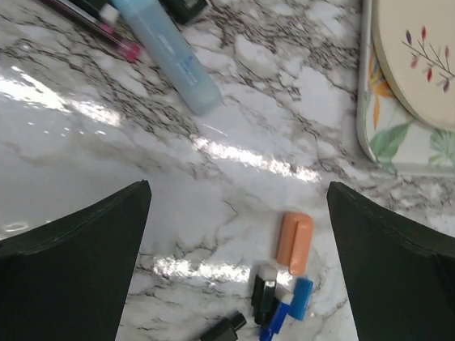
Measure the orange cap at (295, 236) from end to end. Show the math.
Actual span: about 4.3 cm
Opposite edges: (289, 271), (300, 213)
Span in the image = sqrt((300 - 289)^2 + (271 - 213)^2) = 59 px
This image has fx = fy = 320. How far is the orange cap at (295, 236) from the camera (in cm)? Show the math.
Depth = focal length * actual span / span in the image = 320 * 4.3 / 59 = 23.3 cm
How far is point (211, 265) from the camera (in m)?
0.225
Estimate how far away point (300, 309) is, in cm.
24.6
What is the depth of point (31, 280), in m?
0.071
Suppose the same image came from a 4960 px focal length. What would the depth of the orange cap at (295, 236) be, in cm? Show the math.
Depth = focal length * actual span / span in the image = 4960 * 4.3 / 59 = 361.5 cm
